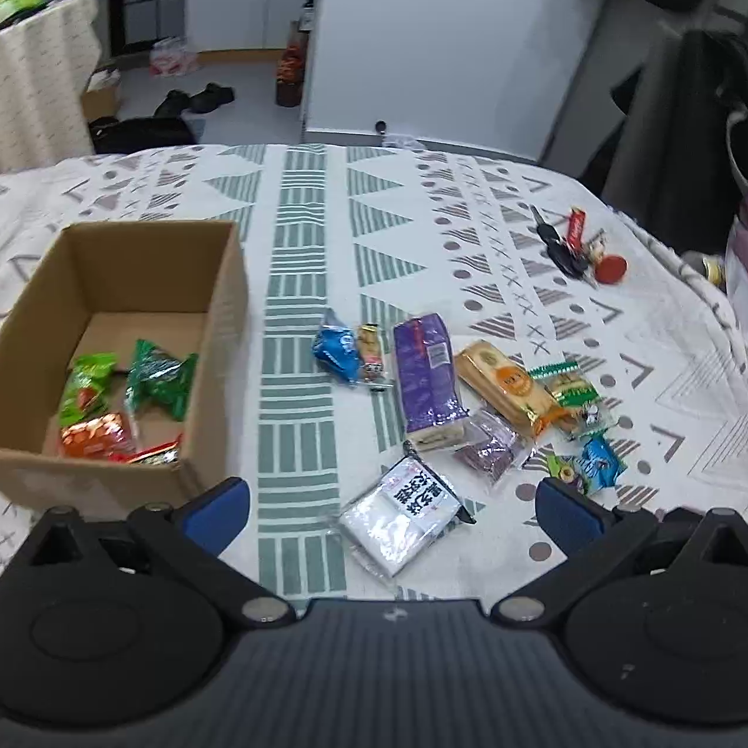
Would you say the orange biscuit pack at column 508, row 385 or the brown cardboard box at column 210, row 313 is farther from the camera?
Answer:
the orange biscuit pack
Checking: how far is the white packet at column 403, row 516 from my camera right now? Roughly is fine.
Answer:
~26 centimetres
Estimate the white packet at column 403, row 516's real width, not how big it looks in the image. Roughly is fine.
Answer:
~7 centimetres
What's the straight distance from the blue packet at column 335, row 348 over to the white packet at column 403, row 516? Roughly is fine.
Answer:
~14 centimetres
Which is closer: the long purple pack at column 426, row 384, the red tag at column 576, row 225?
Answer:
the long purple pack
